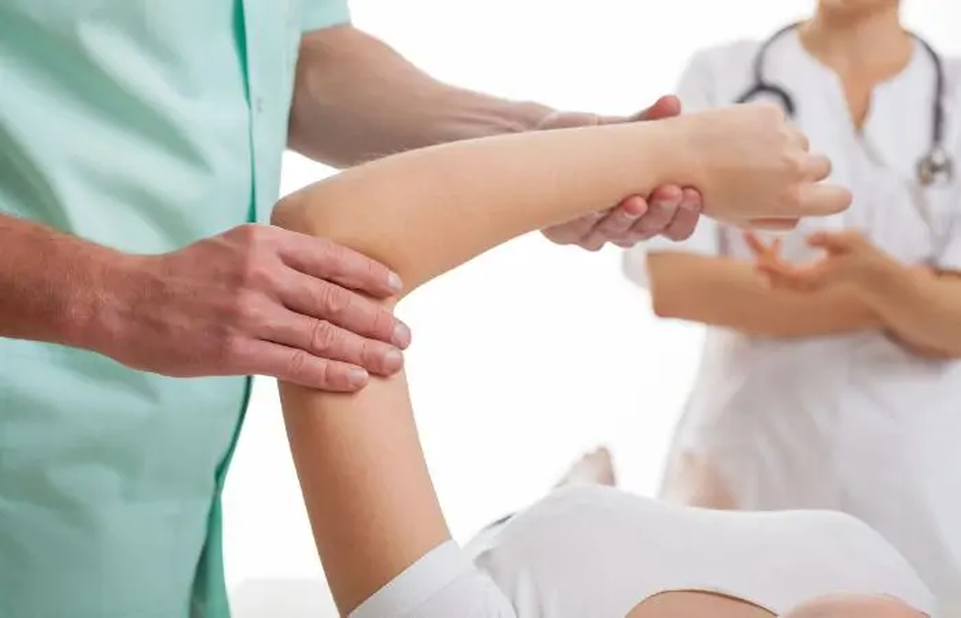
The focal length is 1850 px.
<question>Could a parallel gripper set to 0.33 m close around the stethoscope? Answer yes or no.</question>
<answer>yes</answer>
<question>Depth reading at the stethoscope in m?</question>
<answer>1.92 m</answer>
